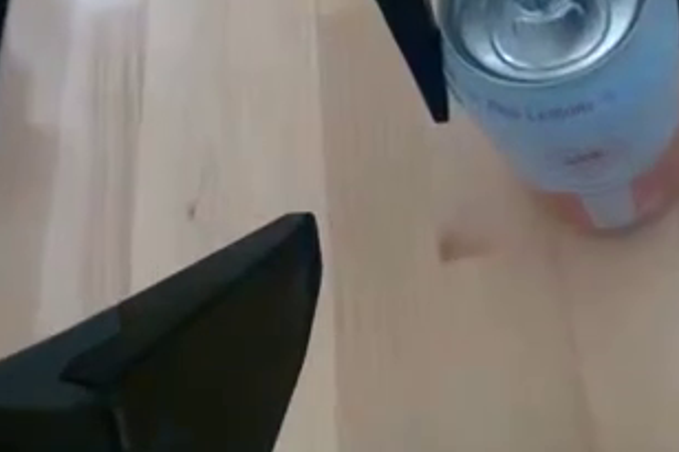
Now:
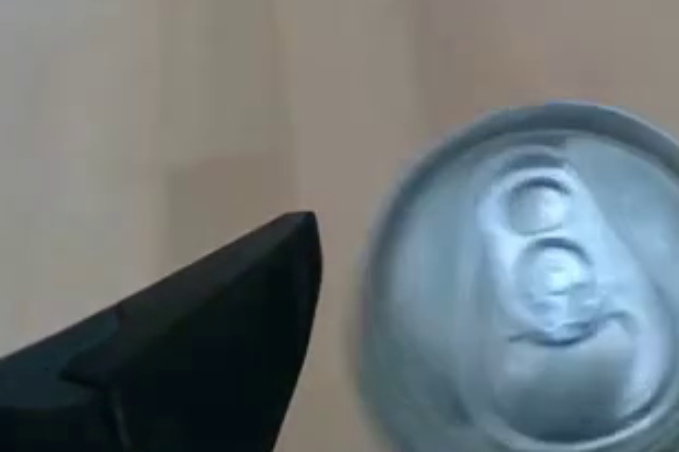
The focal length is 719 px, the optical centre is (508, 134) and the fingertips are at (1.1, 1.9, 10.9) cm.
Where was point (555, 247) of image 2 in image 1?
out of view
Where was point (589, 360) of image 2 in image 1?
[559, 29]
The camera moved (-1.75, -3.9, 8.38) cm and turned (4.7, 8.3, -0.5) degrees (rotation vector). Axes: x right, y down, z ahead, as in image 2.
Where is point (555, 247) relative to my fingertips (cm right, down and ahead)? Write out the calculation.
Match in image 1: out of view, so can't triangulate
Estimated depth ≈ 10.1 cm
Right of the camera = (x - centre x) · depth / focal length = (555 - 508) · 10.1 / 719 = 0.7 cm
Down from the camera = (y - centre y) · depth / focal length = (247 - 134) · 10.1 / 719 = 1.6 cm
From the fingertips = (right, down, depth) - fingertips = (0.7, 1.6, 10.1) - (1.1, 1.9, 10.9) = (-0.4, -0.3, -0.8) cm
Between the fingers? yes
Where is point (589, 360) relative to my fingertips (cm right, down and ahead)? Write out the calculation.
Match in image 1: (559, 29)
Lens distortion: small
Corrected for the turn = (559, 29) rotated by (-4.7, -8.3, 0.5) degrees = (455, 89)
Shift in y = 89 - 360 = -271 px
Pixels from centre = 89 - 134 = -45 px
Depth = (focal length · move down - pixels from centre · move ahead) / shift = (719 · (-3.9) - (-45) · 8.38) / (-271) = (-2804.1 - (-377.1)) / (-271) = -2427 / (-271) = 9.0 cm
Right of the camera = (x - centre x) · depth / focal length = (589 - 508) · 9.0 / 719 = 1.0 cm
Down from the camera = (y - centre y) · depth / focal length = (360 - 134) · 9.0 / 719 = 2.8 cm
From the fingertips = (right, down, depth) - fingertips = (1.0, 2.8, 9.0) - (1.1, 1.9, 10.9) = (-0.1, 0.9, -1.9) cm
Between the fingers? yes
